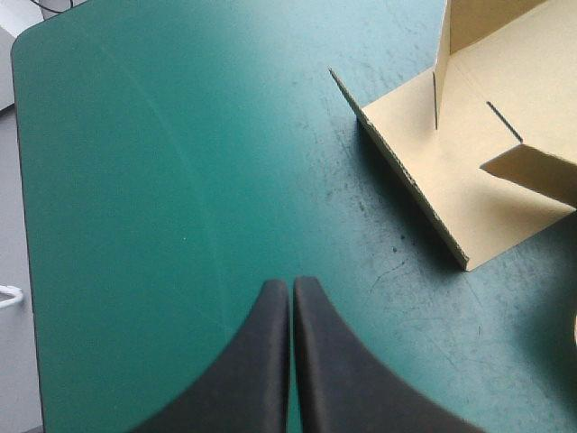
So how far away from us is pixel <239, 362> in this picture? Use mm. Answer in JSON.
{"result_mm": 78}
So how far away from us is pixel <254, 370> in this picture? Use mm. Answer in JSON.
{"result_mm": 75}
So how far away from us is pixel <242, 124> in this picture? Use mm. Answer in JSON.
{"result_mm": 462}
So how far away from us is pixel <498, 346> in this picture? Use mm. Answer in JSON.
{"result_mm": 345}
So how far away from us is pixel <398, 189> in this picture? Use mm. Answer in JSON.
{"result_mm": 402}
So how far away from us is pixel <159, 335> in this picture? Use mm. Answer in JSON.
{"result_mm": 412}
